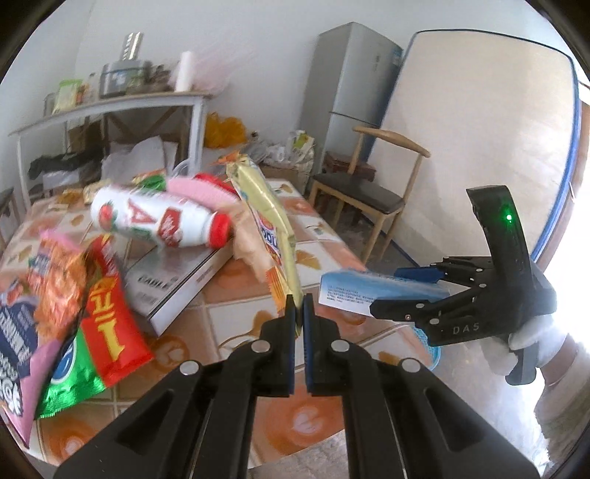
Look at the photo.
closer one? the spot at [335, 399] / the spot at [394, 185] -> The spot at [335, 399]
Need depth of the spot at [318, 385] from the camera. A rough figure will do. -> 0.07m
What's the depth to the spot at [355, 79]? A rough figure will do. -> 1.39m
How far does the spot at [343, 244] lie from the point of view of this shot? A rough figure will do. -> 0.41m
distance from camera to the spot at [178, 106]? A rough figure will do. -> 1.39m
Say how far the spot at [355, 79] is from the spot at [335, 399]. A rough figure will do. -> 1.97m
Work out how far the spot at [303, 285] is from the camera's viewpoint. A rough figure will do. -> 0.28m
